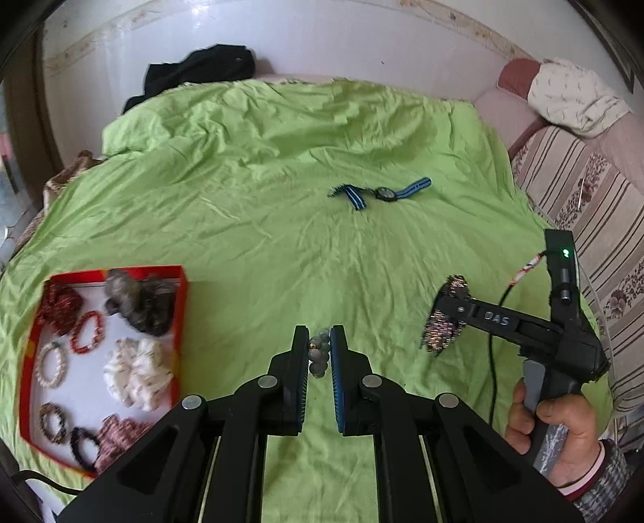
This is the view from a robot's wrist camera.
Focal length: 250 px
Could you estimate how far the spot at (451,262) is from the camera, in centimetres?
36.6 centimetres
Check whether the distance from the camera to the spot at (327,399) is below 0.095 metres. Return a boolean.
False
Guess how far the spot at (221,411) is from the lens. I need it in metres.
0.070 metres
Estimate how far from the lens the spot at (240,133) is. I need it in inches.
18.2 inches
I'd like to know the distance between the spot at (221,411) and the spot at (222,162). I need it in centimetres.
53.1 centimetres
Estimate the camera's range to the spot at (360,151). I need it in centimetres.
48.9 centimetres
